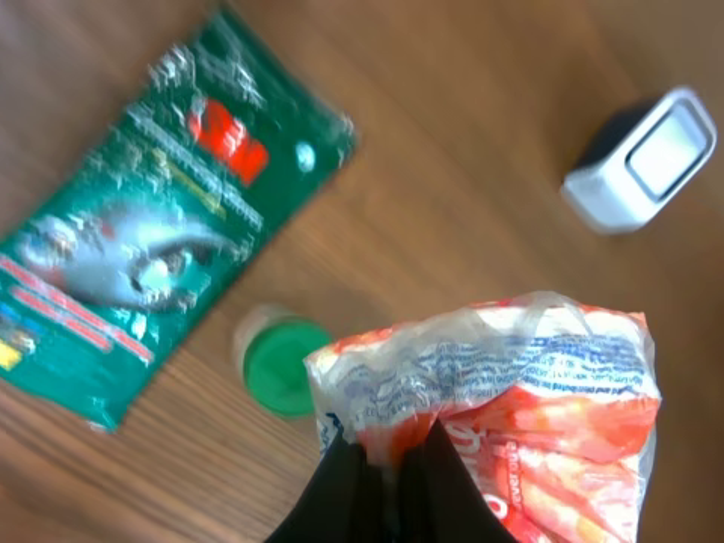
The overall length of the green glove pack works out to 29.0 cm.
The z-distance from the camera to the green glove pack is 33.1 cm.
